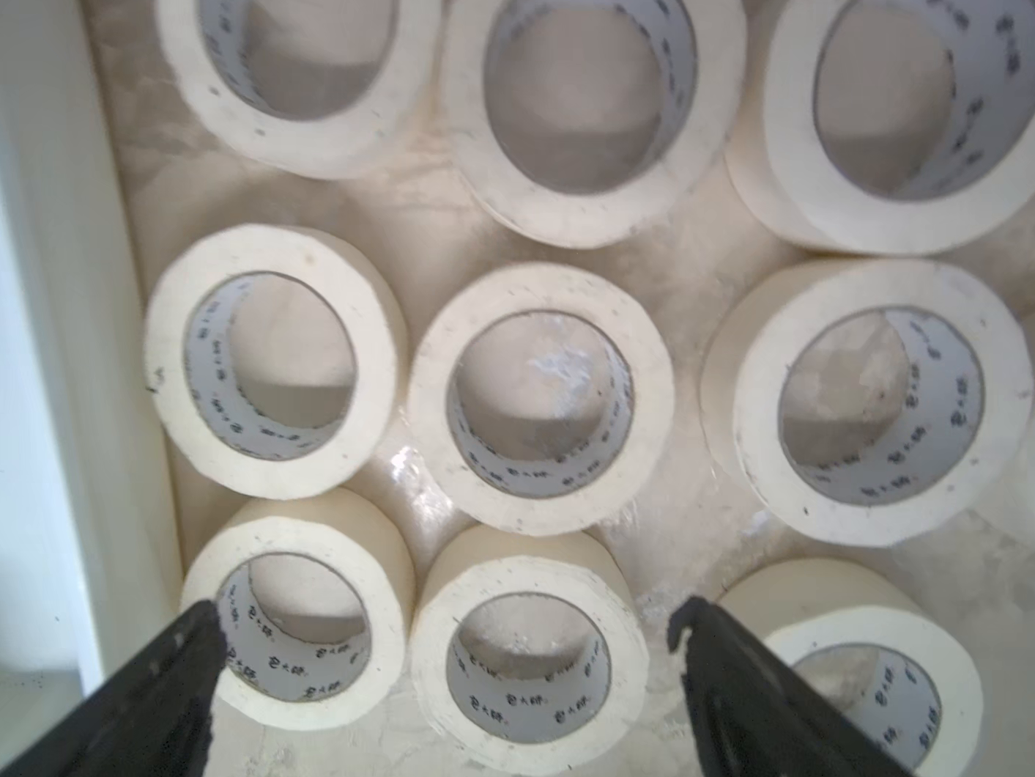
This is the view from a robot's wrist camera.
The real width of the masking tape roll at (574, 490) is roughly 11 cm.
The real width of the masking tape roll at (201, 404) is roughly 12 cm.
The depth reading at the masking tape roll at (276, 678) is 26 cm.
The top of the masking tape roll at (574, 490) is 4 cm above the table.
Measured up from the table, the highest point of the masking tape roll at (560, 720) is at 4 cm.
